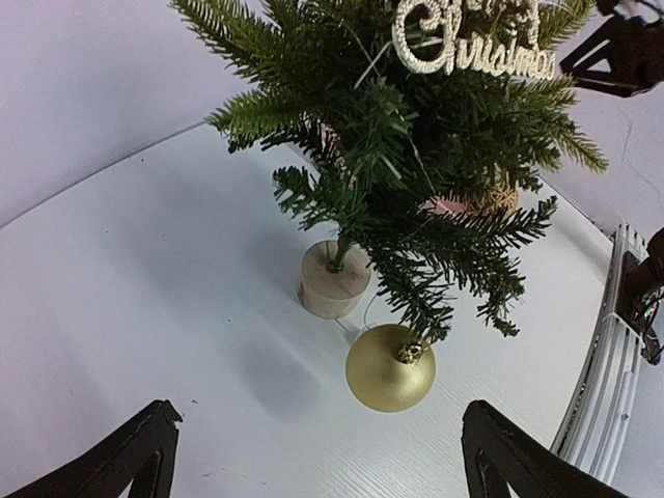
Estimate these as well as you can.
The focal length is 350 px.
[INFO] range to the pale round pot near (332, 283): 35.4 centimeters.
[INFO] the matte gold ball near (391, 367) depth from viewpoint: 18.5 centimeters.
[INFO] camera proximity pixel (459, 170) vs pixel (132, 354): Pixel (459, 170).
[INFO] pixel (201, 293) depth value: 37.5 centimeters.
